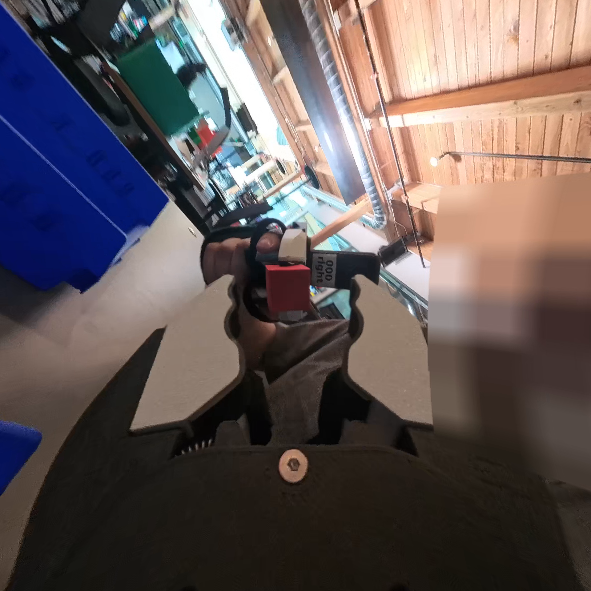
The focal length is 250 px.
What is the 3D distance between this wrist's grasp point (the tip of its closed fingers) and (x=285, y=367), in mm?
372

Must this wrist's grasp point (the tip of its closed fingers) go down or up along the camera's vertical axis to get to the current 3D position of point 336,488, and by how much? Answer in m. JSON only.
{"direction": "down", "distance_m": 0.046}

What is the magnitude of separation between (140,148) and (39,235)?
6.056ft

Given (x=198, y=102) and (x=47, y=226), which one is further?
(x=198, y=102)

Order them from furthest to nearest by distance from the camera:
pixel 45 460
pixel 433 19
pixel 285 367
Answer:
pixel 433 19 > pixel 285 367 > pixel 45 460

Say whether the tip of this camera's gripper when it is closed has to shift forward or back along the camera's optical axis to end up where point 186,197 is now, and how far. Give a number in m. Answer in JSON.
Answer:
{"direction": "forward", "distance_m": 1.715}

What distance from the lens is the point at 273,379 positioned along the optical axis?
491 mm

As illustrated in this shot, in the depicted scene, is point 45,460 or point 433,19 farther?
point 433,19

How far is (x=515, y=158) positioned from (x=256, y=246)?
11.921 ft

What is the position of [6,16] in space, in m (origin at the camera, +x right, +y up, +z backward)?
(-0.311, 0.300, -0.267)

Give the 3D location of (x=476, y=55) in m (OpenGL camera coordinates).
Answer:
(1.711, 2.264, -2.343)

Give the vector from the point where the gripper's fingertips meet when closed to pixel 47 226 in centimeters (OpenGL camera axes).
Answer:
(-20.0, 4.6, -5.7)

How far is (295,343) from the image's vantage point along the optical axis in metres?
0.500

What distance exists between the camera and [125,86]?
1.377 metres

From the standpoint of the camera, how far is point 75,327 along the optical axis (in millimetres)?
240

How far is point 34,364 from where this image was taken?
192mm

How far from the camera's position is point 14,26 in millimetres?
271

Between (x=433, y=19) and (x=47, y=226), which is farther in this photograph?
(x=433, y=19)

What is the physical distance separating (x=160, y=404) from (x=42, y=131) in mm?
442

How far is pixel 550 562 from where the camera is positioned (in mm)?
41

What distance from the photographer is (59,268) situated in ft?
0.723

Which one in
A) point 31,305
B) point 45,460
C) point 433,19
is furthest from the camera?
point 433,19

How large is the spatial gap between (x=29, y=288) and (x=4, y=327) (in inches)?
1.91

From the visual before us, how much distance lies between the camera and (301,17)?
322.7cm

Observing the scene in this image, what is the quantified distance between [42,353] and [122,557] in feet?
0.791

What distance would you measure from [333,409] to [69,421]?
273 mm

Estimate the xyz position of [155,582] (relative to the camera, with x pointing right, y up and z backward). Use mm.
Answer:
(-21, -43, -37)
